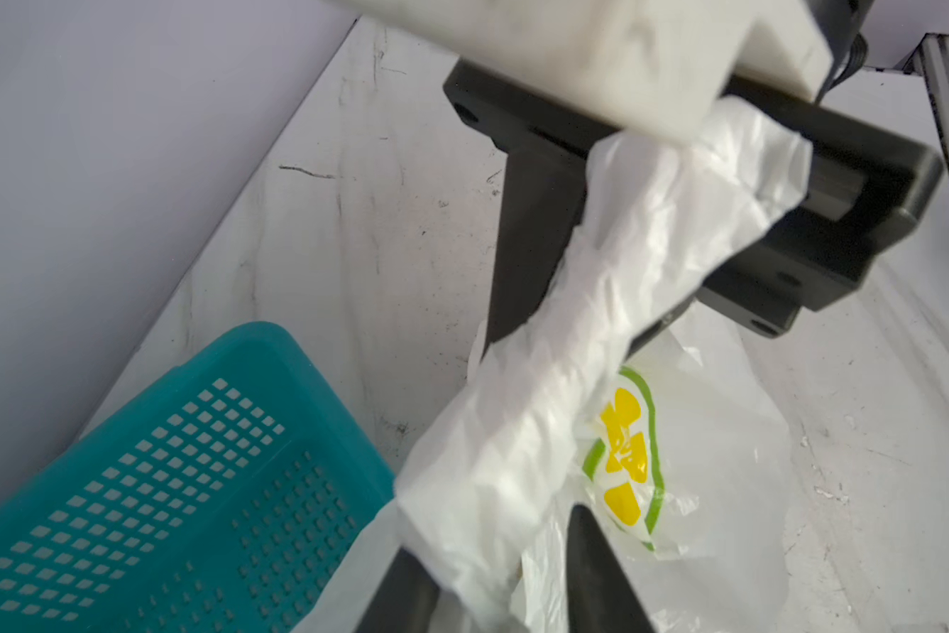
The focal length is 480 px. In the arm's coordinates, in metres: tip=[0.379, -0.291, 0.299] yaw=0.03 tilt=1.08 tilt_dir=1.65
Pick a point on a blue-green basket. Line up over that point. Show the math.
Blue-green basket: pixel (164, 553)
Where the gripper would land: (505, 538)
Gap right in the picture ≈ -0.271 m
Gap up in the picture ≈ 0.027 m, ignoring height (the point only appears below the landing spot because of the viewpoint)
Picture right, in the arm's axes = (cos(yaw), sin(yaw)) = (cos(0.03), sin(0.03)) = (1.000, 0.030)
Picture up, in the arm's axes = (-sin(yaw), cos(yaw)) = (-0.030, 1.000)
Move = gap right * picture right + gap up * picture up = -0.271 * (1.000, 0.030) + 0.027 * (-0.030, 1.000) = (-0.272, 0.019) m
New position = tip + move = (0.379, -0.291) + (-0.272, 0.019) = (0.107, -0.272) m
Distance to move = sqrt((-0.272)^2 + 0.019^2) = 0.273 m
Lined up before the move (within 0.02 m)? 0.273 >= 0.02, so no
